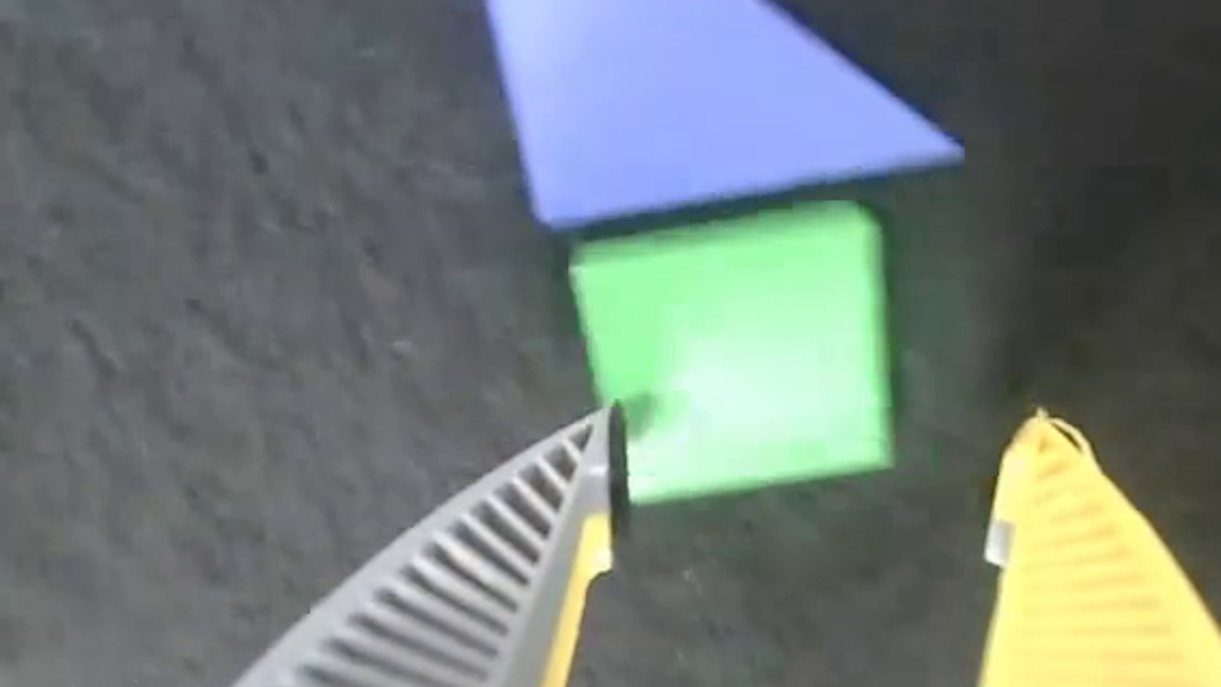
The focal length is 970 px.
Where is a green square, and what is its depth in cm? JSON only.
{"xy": [733, 337], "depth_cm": 12.5}
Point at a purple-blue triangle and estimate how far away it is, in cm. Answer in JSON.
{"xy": [647, 67], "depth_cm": 11.2}
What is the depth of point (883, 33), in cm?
11.6
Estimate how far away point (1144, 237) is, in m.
0.127
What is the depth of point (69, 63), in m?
0.118
